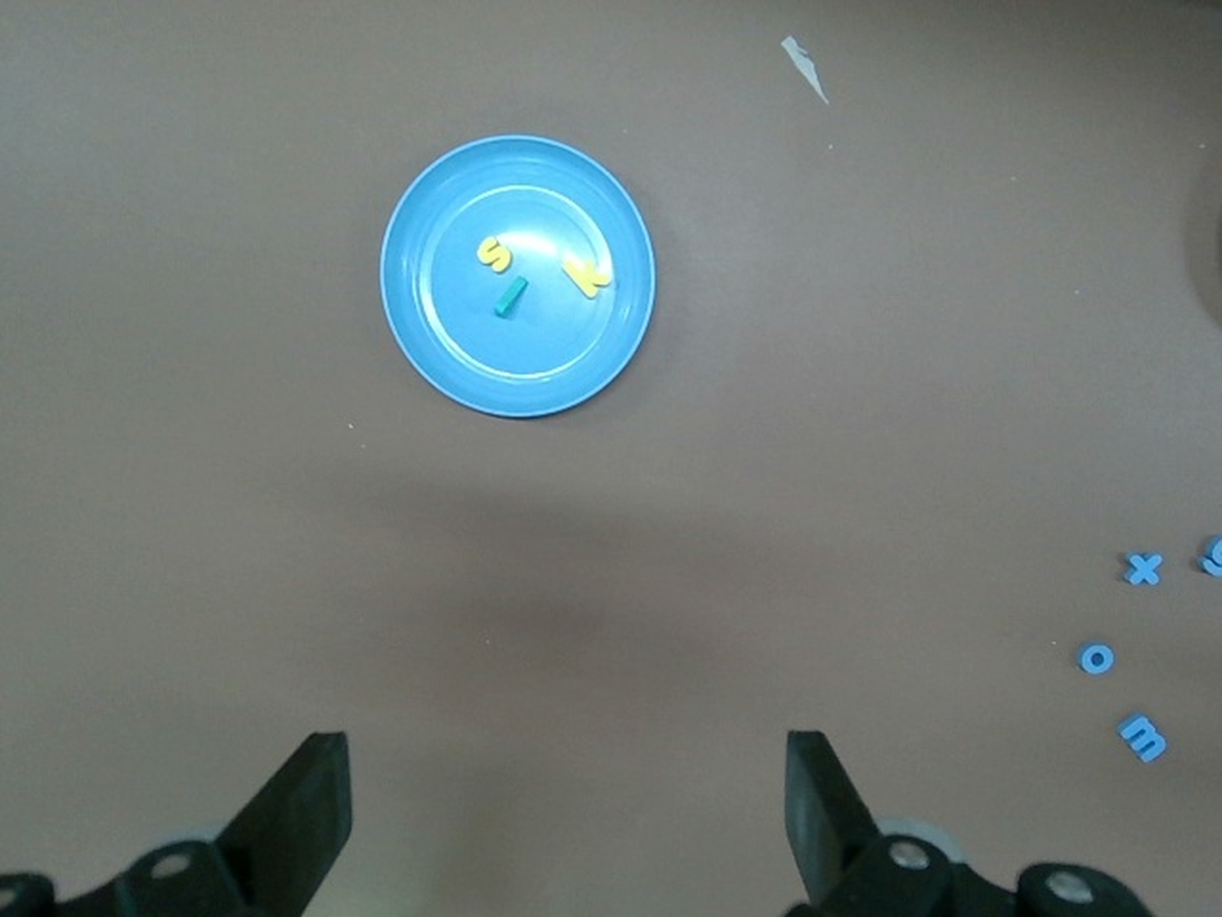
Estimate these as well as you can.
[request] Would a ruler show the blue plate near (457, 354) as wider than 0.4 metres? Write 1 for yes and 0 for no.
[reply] 0
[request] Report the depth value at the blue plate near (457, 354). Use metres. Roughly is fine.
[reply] 0.55 metres
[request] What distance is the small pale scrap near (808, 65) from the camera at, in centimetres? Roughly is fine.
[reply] 53 centimetres
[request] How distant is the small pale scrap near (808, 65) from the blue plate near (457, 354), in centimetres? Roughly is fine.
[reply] 33 centimetres
